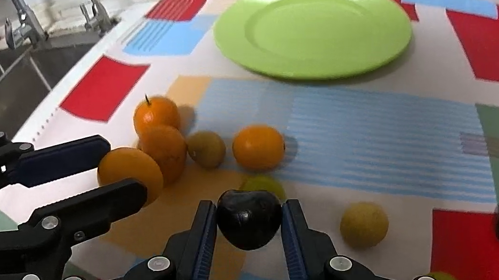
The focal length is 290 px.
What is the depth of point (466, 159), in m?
0.175
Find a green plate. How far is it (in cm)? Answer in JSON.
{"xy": [303, 29], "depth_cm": 31.6}
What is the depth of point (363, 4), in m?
0.319
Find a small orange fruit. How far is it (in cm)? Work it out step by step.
Pixel: (163, 142)
Edges: (150, 126), (182, 172)
Size in the image = sqrt((182 - 150)**2 + (172 - 126)**2) = 56 px
True size ~ 4.0 cm
Depth = focal length * true size / size in the image = 290 * 4.0 / 56 = 20.7 cm
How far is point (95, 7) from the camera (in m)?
0.444
